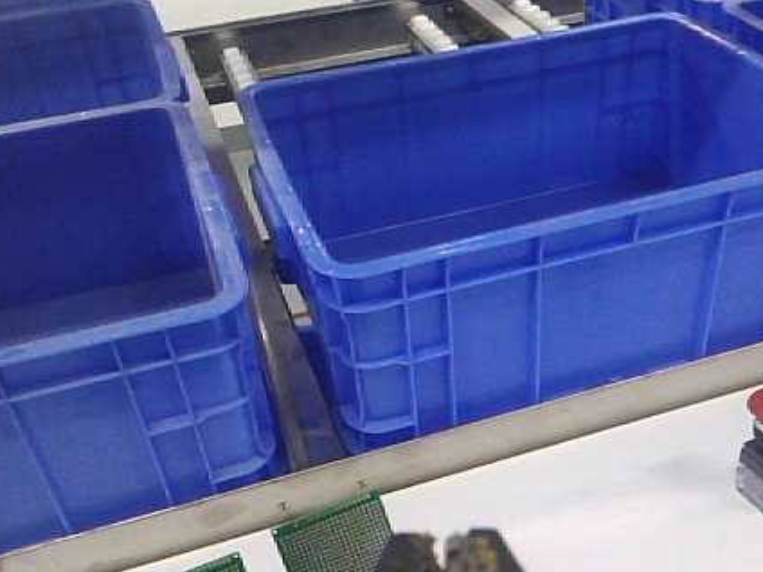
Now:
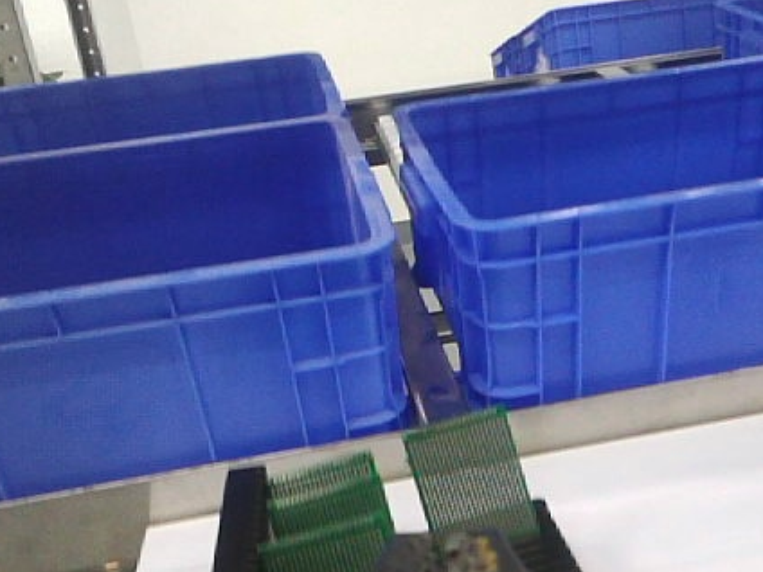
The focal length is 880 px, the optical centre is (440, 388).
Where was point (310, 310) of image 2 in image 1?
[160, 373]
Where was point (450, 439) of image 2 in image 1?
[324, 528]
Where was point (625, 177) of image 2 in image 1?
[490, 150]
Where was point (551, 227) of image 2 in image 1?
[417, 268]
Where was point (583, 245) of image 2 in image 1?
[451, 282]
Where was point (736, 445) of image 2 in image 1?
[610, 462]
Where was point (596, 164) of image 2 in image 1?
[460, 139]
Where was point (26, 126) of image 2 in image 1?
out of view
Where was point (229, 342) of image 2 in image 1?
[71, 414]
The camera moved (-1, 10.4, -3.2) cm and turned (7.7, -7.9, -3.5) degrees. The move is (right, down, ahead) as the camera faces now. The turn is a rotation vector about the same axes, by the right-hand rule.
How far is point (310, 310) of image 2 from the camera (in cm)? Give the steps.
In image 1: (160, 373)
Lens distortion: small
With the camera's turn undone = (160, 373) rotated by (-7.7, 7.9, 3.5) degrees = (286, 477)
Disparity in y = 477 - 310 = 167 px
Pixels from centre = 477 - 388 = 89 px
Depth = (focal length · move down - pixels from centre · move ahead) / disparity = (880 · 10.4 - 89 · (-3.2)) / 167 = (9152 - (-284.8)) / 167 = 9436.8 / 167 = 56.5 cm
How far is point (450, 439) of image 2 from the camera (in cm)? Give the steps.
In image 1: (324, 528)
Lens distortion: small
With the camera's turn undone = (324, 528) rotated by (-7.7, 7.9, 3.5) degrees = (432, 647)
Disparity in y = 647 - 439 = 208 px
Pixels from centre = 647 - 388 = 259 px
Depth = (focal length · move down - pixels from centre · move ahead) / disparity = (880 · 10.4 - 259 · (-3.2)) / 208 = (9152 - (-828.8)) / 208 = 9980.8 / 208 = 48.0 cm
